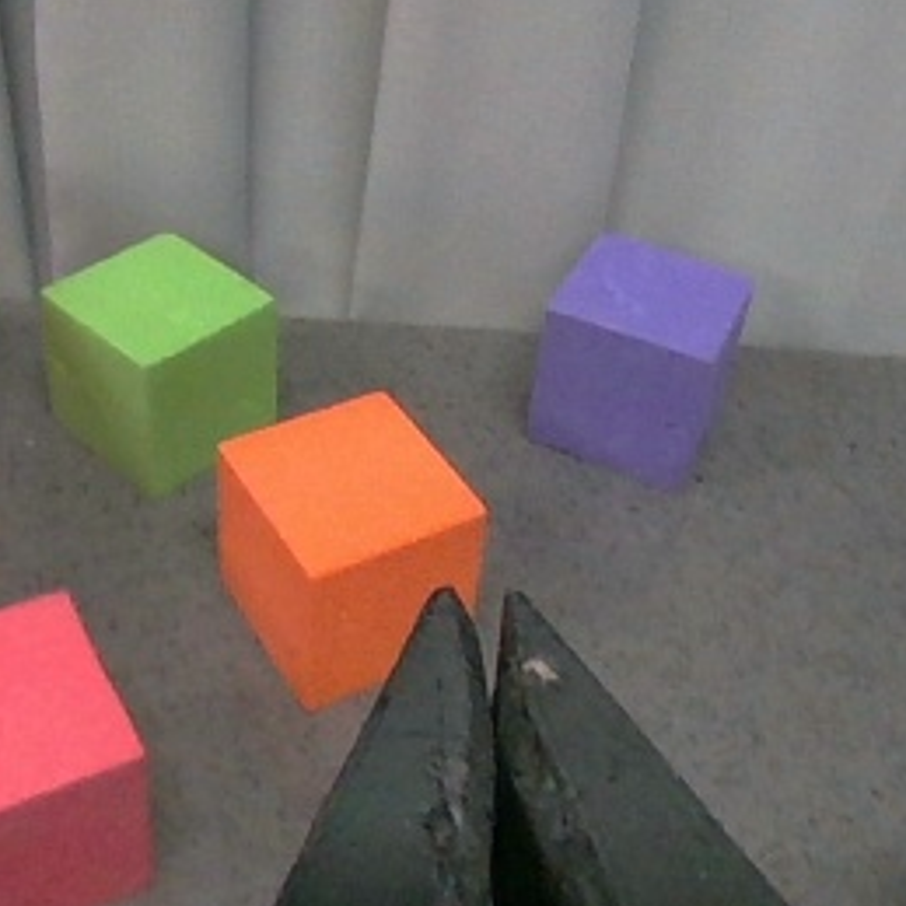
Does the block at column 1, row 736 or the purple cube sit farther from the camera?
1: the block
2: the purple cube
2
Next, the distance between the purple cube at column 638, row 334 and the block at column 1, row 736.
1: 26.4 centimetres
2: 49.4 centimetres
1
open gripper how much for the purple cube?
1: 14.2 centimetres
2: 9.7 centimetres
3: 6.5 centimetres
3
